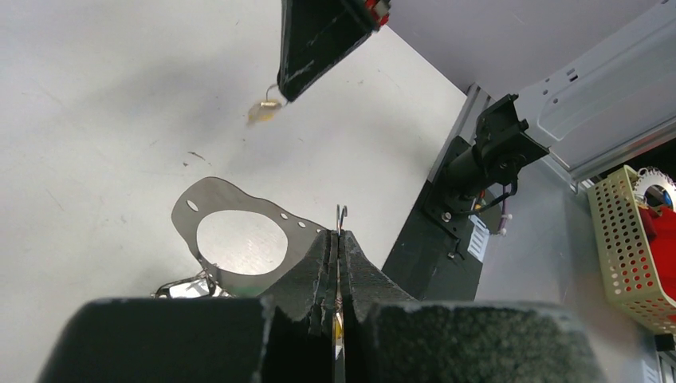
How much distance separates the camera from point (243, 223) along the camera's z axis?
1.136 feet

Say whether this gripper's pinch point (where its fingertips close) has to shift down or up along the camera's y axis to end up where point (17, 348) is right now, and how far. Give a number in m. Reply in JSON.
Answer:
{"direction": "down", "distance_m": 0.085}

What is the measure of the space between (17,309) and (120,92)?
0.701 ft

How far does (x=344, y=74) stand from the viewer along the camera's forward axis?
0.531 m

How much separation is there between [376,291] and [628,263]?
2.321 ft

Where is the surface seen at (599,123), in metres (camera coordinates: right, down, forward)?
(0.499, -0.140, 0.662)

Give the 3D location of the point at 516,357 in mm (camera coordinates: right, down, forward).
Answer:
(15, 14, 30)

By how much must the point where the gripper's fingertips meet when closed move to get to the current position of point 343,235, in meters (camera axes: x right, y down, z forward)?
(0.002, -0.003, -0.017)

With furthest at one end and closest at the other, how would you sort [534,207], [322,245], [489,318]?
[534,207] → [322,245] → [489,318]

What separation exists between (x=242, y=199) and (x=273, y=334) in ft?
1.106

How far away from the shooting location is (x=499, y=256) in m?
0.511

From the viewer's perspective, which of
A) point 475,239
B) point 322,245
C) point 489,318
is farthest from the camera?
point 475,239

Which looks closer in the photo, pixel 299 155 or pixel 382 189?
pixel 299 155

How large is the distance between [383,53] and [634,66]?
1.214 ft

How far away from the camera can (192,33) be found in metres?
0.430

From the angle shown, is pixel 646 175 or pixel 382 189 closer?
pixel 382 189

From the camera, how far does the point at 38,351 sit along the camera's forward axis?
0.236 metres

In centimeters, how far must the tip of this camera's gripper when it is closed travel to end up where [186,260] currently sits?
21.2

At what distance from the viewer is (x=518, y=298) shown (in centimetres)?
48.8

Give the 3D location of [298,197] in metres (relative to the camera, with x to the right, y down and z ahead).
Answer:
(-0.049, 0.002, 0.392)

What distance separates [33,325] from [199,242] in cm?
12.6

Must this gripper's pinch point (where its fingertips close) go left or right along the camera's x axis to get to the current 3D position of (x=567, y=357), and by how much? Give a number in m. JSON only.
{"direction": "right", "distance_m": 0.022}

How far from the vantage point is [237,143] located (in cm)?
38.7

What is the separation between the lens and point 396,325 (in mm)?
32

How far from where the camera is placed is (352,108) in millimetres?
502

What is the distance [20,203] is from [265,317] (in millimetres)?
340

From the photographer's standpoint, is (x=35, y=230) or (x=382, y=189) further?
(x=382, y=189)
